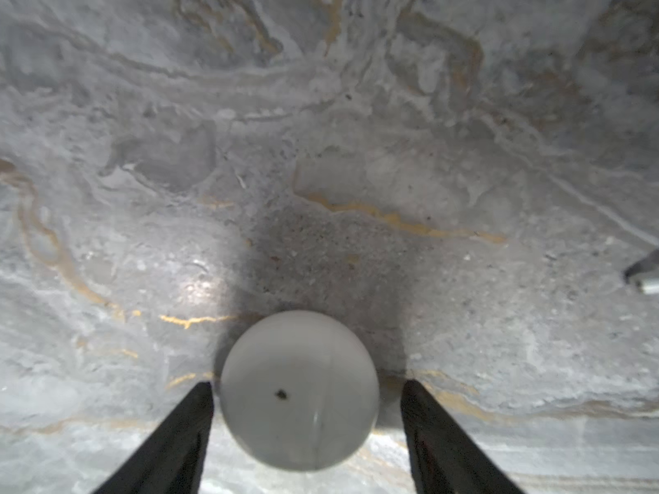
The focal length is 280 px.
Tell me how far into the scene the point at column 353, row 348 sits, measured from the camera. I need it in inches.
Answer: 3.4 inches.
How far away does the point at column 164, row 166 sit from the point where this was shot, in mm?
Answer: 80 millimeters.
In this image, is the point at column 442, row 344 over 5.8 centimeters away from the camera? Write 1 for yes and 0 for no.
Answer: 1
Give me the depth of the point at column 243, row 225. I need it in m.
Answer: 0.086 meters.
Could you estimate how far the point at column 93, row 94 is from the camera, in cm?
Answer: 7.4 centimeters.
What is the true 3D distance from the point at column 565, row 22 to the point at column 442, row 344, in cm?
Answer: 9.4 centimeters.
